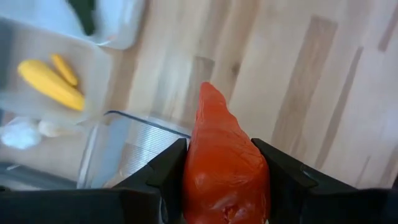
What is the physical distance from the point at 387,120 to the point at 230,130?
0.39 m

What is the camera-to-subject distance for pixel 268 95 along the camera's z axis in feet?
1.14

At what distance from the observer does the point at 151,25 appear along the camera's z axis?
0.34 meters

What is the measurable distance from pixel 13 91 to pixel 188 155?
41.9 centimetres

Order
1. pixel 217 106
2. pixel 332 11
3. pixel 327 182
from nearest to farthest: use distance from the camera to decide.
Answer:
pixel 327 182, pixel 217 106, pixel 332 11

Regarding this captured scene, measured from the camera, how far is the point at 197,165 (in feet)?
0.25

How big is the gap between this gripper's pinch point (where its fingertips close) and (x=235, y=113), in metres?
0.25

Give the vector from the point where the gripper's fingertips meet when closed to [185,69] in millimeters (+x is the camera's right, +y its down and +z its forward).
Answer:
(-38, -96, 239)

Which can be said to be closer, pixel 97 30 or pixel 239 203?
pixel 239 203

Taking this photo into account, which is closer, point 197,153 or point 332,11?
point 197,153

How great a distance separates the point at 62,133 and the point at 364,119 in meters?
0.52

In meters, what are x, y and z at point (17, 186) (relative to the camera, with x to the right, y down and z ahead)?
(-0.343, 0.135, 0.373)

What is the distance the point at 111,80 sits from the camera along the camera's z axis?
1.169ft

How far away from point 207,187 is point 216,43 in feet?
1.01

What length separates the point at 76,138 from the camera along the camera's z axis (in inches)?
14.60

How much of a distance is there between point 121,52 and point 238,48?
202 millimetres

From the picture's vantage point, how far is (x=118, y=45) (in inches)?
12.67

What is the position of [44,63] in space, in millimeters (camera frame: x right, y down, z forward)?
(-273, -87, 346)

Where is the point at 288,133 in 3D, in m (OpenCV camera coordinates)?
(0.154, 0.034, 0.355)

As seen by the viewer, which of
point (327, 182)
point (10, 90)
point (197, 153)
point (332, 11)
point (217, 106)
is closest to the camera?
point (327, 182)

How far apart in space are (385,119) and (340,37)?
16.1 centimetres

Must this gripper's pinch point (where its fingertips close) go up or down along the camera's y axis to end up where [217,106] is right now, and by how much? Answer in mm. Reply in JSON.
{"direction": "up", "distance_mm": 24}

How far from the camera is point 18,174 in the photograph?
36.8cm

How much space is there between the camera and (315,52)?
1.100ft

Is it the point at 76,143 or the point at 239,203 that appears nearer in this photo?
the point at 239,203

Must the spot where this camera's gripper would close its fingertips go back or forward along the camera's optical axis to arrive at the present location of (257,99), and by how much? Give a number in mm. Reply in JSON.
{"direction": "forward", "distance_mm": 240}

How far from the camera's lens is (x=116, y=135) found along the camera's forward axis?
367 mm
